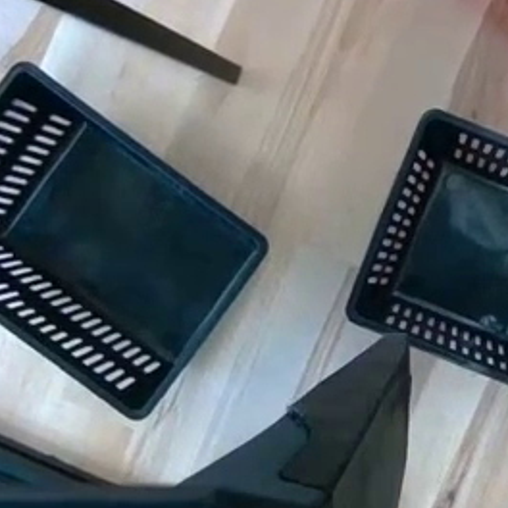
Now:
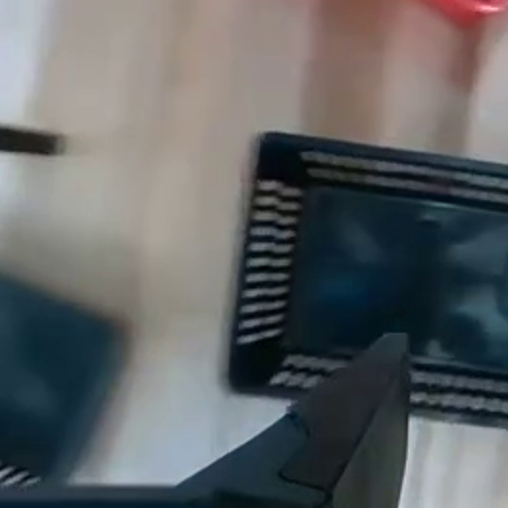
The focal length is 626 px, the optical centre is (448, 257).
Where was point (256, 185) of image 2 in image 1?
[416, 153]
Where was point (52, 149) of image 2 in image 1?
[236, 78]
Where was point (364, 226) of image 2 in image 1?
[483, 209]
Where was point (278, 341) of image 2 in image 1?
[387, 289]
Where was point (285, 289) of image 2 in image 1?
[400, 246]
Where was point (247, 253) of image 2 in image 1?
[394, 207]
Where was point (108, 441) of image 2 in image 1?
[218, 340]
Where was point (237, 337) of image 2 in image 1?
[368, 276]
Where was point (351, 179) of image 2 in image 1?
[485, 167]
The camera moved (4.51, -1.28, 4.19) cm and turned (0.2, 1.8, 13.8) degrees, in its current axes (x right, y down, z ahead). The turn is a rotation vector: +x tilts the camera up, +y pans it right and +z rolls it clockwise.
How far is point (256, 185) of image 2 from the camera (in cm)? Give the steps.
Match in image 1: (416, 153)
Lens distortion: small
With the camera's turn undone = (416, 153) rotated by (-0.2, -1.8, -13.8) degrees = (373, 168)
Shift in x = 373 − 256 = 117 px
Pixels from centre = 373 − 448 = -75 px
Depth = (focal length × move right − pixels from centre × move ahead) / shift = (626 × 4.51 − (-75) × 4.19) / 117 = (2823.26 − (-314.25)) / 117 = 3137.51 / 117 = 26.8 cm
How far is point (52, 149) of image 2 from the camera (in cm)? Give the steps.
Match in image 1: (236, 78)
Lens distortion: small
With the camera's turn undone = (236, 78) rotated by (-0.2, -1.8, -13.8) degrees = (177, 137)
Shift in x = 177 − 52 = 125 px
Pixels from centre = 177 − 448 = -271 px
Depth = (focal length × move right − pixels from centre × move ahead) / shift = (626 × 4.51 − (-271) × 4.19) / 125 = (2823.26 − (-1135.49)) / 125 = 3958.75 / 125 = 31.7 cm
